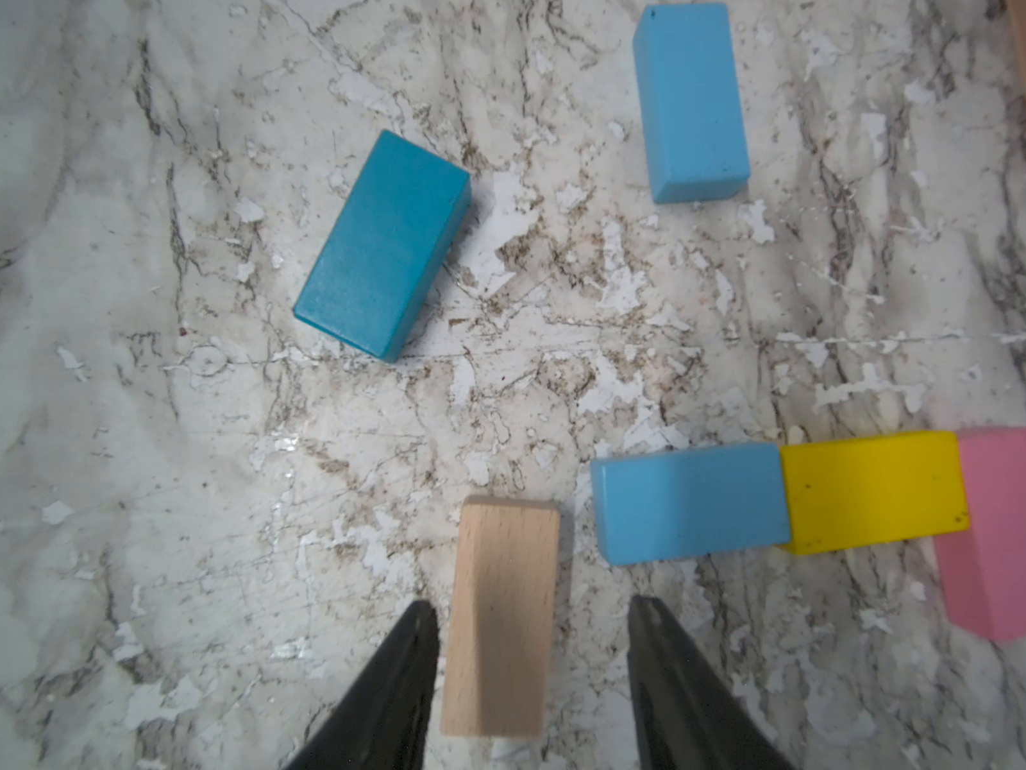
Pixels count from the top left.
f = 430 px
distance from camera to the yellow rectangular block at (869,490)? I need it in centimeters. 13.5
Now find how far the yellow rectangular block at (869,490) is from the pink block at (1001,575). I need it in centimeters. 5.2
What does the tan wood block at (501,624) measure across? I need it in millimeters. 29
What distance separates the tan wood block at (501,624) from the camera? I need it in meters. 0.124
